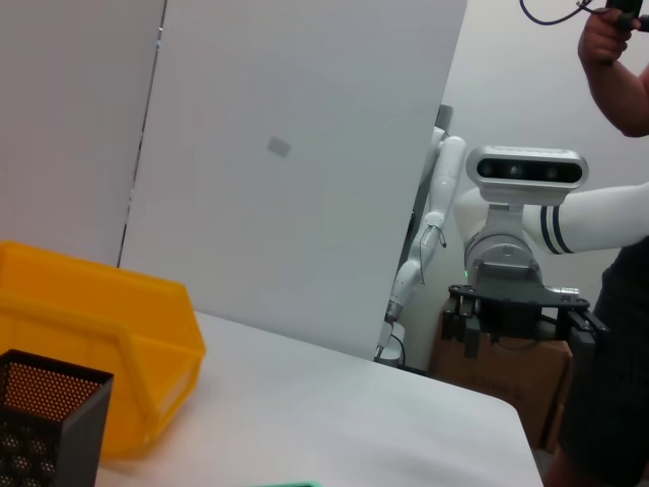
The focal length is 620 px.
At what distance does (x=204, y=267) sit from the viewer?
0.900m

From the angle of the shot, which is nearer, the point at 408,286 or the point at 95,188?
the point at 95,188

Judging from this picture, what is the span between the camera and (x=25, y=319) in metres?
0.469

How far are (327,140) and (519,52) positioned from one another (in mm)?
2042

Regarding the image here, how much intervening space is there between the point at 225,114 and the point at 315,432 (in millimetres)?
459

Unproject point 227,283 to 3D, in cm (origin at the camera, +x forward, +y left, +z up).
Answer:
(89.9, 13.1, -5.4)

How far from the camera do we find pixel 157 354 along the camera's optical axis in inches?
23.34

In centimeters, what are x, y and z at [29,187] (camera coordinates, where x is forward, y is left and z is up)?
(65.9, 30.4, 6.3)

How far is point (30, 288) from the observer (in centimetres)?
59.4

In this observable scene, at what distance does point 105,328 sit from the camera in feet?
1.511

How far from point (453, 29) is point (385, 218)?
262 millimetres

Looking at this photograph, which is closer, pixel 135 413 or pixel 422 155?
pixel 135 413

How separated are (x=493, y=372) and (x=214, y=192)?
2017mm

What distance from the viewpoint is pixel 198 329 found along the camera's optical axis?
1.966 ft

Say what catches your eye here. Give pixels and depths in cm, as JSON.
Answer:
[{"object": "pen holder", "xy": [46, 422], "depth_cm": 33.4}, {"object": "yellow trash can", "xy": [100, 335], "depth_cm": 46.4}]

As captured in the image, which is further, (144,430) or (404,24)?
(404,24)

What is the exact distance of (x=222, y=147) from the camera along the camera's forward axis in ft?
2.850

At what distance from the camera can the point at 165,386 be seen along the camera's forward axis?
51.4 cm
